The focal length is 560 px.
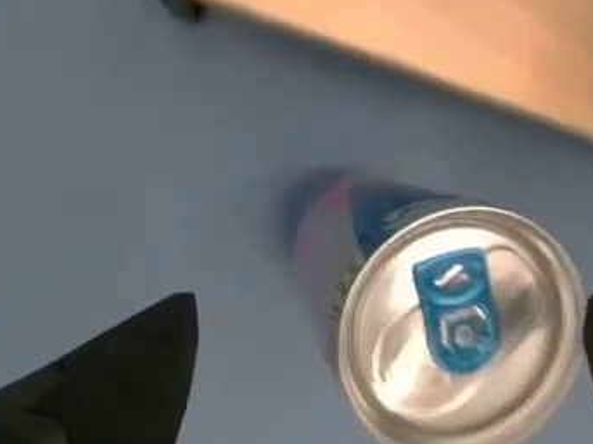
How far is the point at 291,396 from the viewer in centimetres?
24.8

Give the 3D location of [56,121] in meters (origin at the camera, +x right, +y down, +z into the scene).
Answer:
(-0.091, -0.038, 0.220)

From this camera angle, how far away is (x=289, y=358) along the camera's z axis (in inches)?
9.64

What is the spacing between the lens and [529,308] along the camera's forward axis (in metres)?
0.127

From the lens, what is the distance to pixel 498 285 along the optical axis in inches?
4.97

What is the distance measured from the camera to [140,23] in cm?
21.8

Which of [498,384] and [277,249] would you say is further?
[277,249]

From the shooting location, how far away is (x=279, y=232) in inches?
9.31

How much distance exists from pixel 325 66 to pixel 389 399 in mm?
147

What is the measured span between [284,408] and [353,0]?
17.1 centimetres

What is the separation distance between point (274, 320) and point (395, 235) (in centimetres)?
13.0

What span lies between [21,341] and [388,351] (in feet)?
0.554

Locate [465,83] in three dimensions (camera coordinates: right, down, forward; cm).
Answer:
(5.9, -4.8, 18.9)

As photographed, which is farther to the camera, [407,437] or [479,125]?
[479,125]

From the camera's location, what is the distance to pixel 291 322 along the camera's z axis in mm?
242

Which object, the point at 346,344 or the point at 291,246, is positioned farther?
the point at 291,246

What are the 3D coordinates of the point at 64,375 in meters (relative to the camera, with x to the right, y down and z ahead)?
(-0.029, 0.019, 0.072)

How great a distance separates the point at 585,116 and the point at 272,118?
12.0cm

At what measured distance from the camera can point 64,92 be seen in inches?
8.62

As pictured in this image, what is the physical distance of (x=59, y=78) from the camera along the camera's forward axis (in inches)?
8.58

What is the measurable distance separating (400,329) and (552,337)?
38 mm
